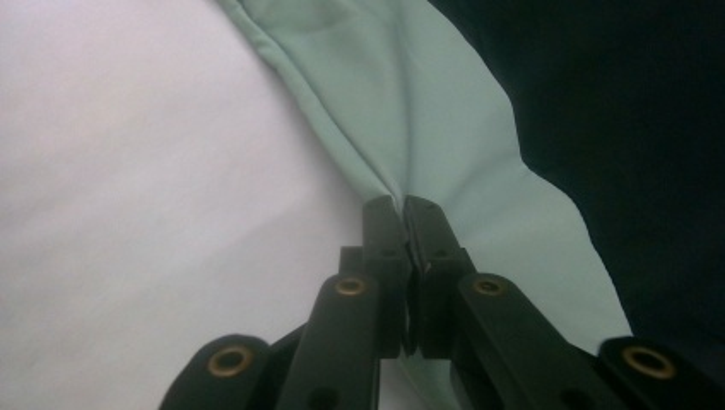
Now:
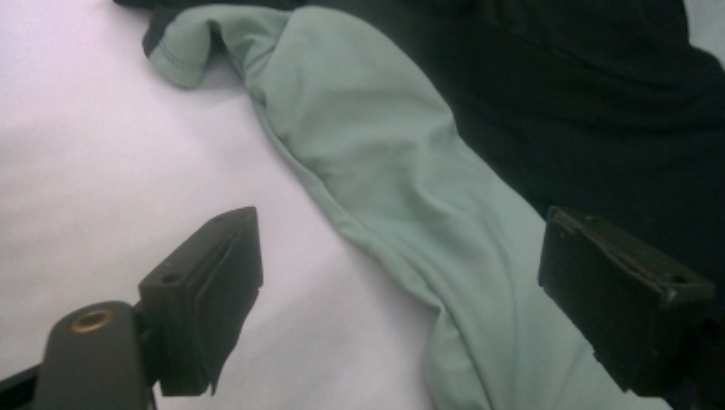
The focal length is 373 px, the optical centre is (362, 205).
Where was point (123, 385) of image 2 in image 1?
on the gripper
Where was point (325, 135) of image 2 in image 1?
out of view
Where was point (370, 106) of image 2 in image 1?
out of view
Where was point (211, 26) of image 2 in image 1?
out of view
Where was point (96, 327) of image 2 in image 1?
on the gripper
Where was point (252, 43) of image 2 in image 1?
out of view
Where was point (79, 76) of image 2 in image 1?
out of view
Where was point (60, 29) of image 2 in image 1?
out of view
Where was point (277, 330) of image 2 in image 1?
[210, 157]
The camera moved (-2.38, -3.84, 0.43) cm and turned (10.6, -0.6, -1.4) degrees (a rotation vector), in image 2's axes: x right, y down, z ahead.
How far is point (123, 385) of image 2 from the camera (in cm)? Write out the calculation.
In image 1: it moves with the camera, so can't triangulate
Estimated depth ≈ 4.9 cm
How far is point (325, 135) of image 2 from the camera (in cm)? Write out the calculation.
In image 1: out of view, so can't triangulate
Estimated depth ≈ 15.9 cm
